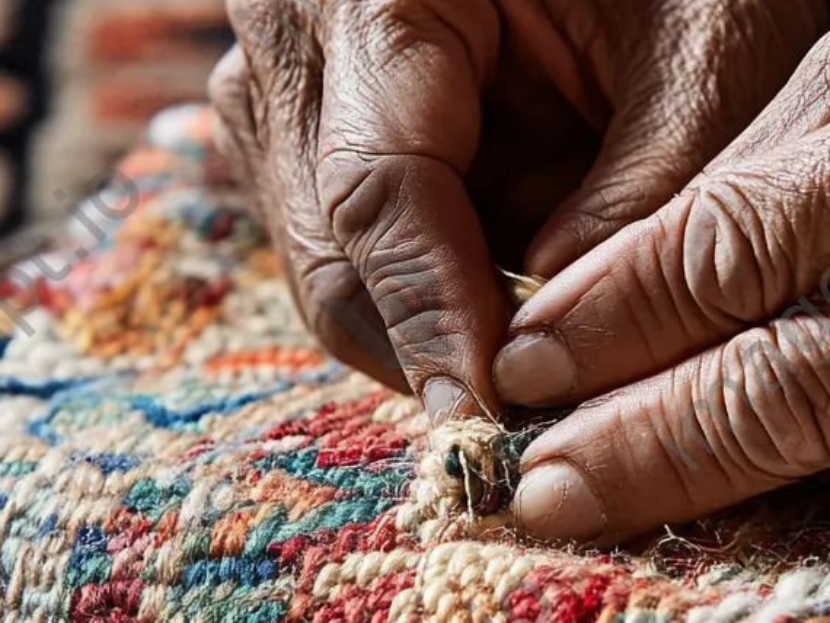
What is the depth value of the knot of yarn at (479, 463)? 34.3cm.
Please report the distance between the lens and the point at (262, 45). 39.1cm.
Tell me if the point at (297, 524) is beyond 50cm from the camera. No.
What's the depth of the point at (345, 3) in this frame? 37.8cm.
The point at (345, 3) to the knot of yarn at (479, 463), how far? 8.0cm.
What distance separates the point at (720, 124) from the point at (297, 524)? 9.6cm.
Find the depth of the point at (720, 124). 38.1cm.
